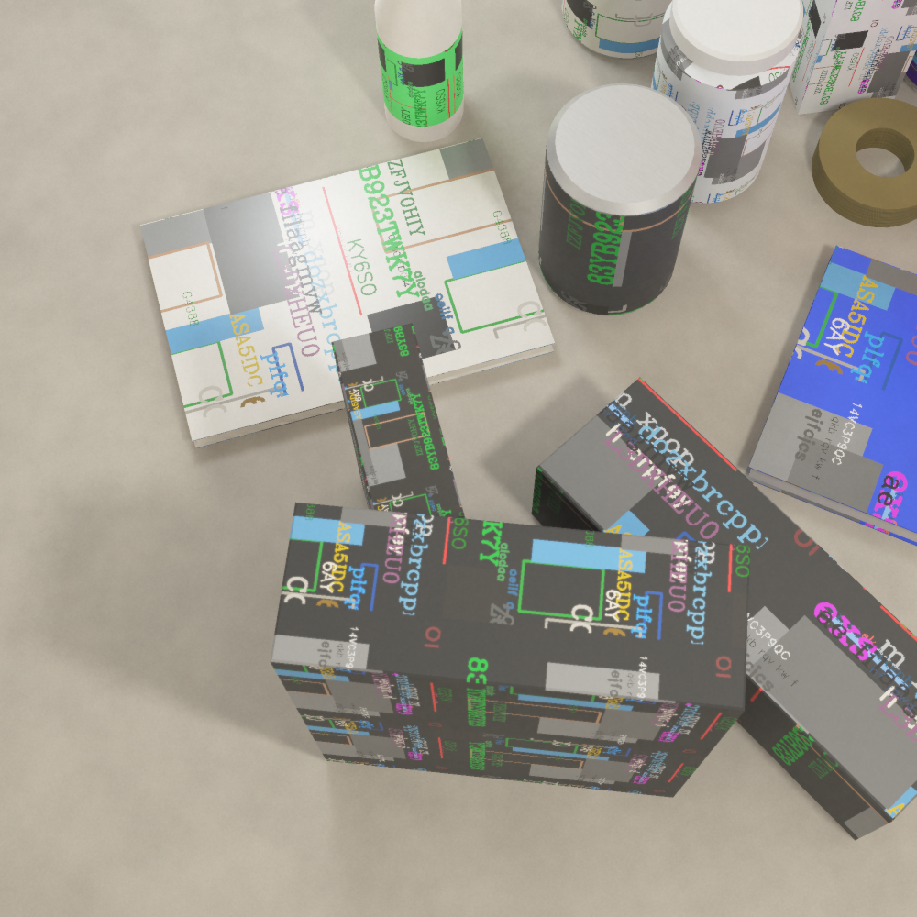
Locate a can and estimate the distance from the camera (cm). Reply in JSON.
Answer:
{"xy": [616, 197], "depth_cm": 67.2}

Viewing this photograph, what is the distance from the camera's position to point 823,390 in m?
0.74

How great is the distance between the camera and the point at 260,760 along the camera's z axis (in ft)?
2.25

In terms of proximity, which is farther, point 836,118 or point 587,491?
point 836,118

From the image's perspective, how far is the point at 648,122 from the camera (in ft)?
2.25

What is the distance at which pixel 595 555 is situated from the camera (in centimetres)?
51.4

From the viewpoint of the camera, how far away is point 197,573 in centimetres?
72.2

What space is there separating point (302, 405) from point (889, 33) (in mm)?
365

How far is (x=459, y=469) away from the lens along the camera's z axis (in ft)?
2.43

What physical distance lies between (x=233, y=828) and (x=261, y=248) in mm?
304

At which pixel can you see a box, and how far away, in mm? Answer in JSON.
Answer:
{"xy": [800, 603], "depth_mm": 643}

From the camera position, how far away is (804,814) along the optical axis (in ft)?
2.21

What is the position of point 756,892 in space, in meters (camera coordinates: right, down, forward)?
(0.137, 0.199, 0.661)

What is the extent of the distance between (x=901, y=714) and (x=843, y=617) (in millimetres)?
48

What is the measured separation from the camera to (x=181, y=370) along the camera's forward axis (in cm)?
75.1

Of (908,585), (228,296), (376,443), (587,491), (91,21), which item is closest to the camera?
(376,443)

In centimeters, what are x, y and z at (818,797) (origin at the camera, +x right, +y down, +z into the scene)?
(16.7, 15.7, 66.8)

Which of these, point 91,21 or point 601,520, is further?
point 91,21

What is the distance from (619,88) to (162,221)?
26.0cm
